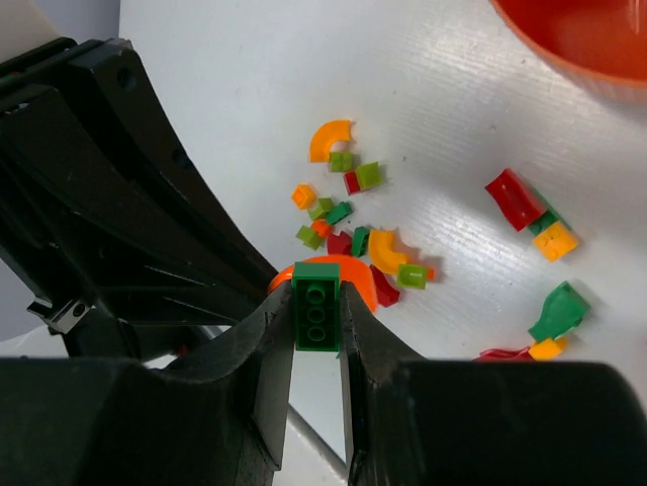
1. Kindly provide the distance between pixel (403, 83) and pixel (167, 207). In inches, please. Tell me briefly.
Taking depth into account, pixel (403, 83) and pixel (167, 207) are 7.6 inches apart.
2. Kindly provide the distance between pixel (277, 257) and pixel (372, 343). In inches, please. Tell me briefly.
Taking depth into account, pixel (277, 257) and pixel (372, 343) are 12.3 inches apart.
3. Kindly provide the distance between pixel (324, 293) and pixel (189, 185). In inches, please. Tell me briefly.
Taking depth into account, pixel (324, 293) and pixel (189, 185) are 2.7 inches apart.
4. Tell me by how much pixel (189, 185) is farther from the camera than pixel (372, 343). In inches, please. Tell me briefly.
Seen from the camera, pixel (189, 185) lies further off than pixel (372, 343) by about 2.6 inches.
